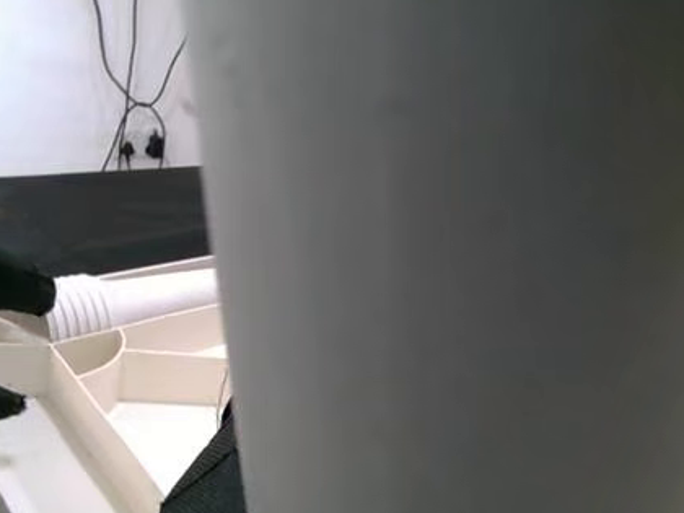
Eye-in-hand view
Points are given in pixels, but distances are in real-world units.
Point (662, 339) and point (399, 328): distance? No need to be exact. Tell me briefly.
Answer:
Close to 2 centimeters.
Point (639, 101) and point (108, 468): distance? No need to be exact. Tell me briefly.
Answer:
Close to 28 centimeters.
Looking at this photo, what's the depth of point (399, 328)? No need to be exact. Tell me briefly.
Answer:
Somewhere near 5 centimeters.
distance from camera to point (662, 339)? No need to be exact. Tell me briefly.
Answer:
Roughly 5 centimeters.
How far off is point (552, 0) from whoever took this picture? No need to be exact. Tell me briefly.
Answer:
I'd say 5 centimeters.
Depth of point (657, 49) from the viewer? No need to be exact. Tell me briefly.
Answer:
Around 4 centimeters.
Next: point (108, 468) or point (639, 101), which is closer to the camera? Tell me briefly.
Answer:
That would be point (639, 101).
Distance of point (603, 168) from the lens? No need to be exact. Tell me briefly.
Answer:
5 centimeters or so.
